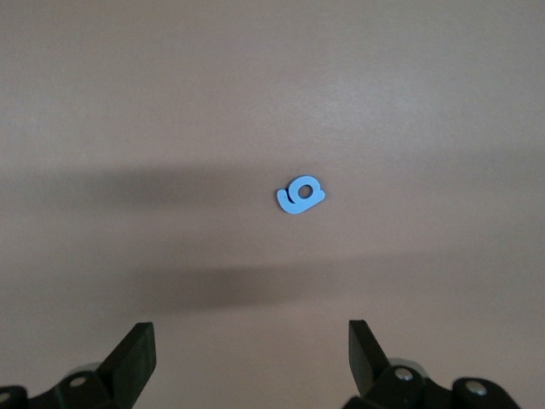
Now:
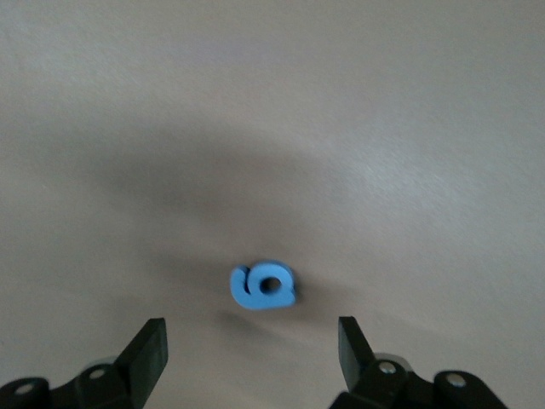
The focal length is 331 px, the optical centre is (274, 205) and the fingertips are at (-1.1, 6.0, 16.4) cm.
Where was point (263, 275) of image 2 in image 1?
[298, 186]
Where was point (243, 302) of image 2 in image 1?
[292, 210]
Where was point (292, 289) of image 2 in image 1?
[320, 187]
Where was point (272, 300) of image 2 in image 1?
[309, 200]
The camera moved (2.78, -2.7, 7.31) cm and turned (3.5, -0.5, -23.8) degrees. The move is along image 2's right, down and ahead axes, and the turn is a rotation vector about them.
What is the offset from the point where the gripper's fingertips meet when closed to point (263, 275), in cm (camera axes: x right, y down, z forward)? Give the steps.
In image 1: (298, 186)
Lens distortion: small
With the camera's turn undone = (298, 186) rotated by (-3.5, 0.5, 23.8) degrees = (302, 218)
Parallax in y = 218 - 275 = -57 px
Pixels from centre = 218 - 205 = 13 px
Depth = (focal length · move down - pixels from centre · move ahead) / parallax = (331 · (-2.7) - 13 · 7.31) / (-57) = (-893.7 - 95.03) / (-57) = -988.73 / (-57) = 17.3 cm
Right of the camera = (x - centre x) · depth / focal length = (263 - 274) · 17.3 / 331 = -0.6 cm
Down from the camera = (y - centre y) · depth / focal length = (275 - 205) · 17.3 / 331 = 3.7 cm
Offset = (right, down, depth) - fingertips = (-0.6, 3.7, 17.3) - (-1.1, 6.0, 16.4) = (0.5, -2.3, 0.9) cm
Between the fingers? no
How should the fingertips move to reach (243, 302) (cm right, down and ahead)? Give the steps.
In image 1: (292, 210)
Lens distortion: small
With the camera's turn undone = (292, 210) rotated by (-3.5, 0.5, 23.8) degrees = (287, 237)
Parallax in y = 237 - 302 = -65 px
Pixels from centre = 237 - 205 = 32 px
Depth = (focal length · move down - pixels from centre · move ahead) / parallax = (331 · (-2.7) - 32 · 7.31) / (-65) = (-893.7 - 233.92) / (-65) = -1127.62 / (-65) = 17.3 cm
Right of the camera = (x - centre x) · depth / focal length = (243 - 274) · 17.3 / 331 = -1.6 cm
Down from the camera = (y - centre y) · depth / focal length = (302 - 205) · 17.3 / 331 = 5.1 cm
Offset = (right, down, depth) - fingertips = (-1.6, 5.1, 17.3) - (-1.1, 6.0, 16.4) = (-0.5, -0.9, 0.9) cm
Between the fingers? maybe
